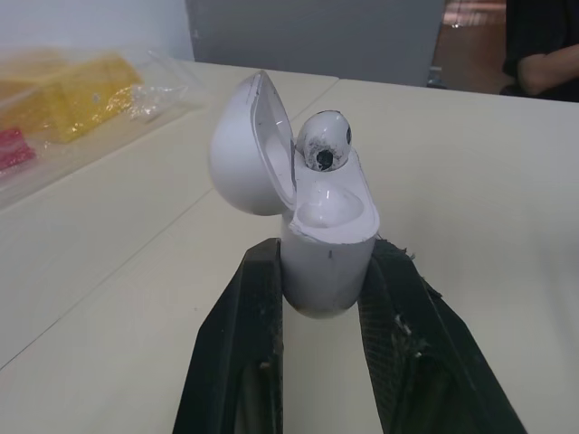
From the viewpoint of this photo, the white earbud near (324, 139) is 75 millimetres away.
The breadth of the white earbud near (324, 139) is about 12 millimetres.
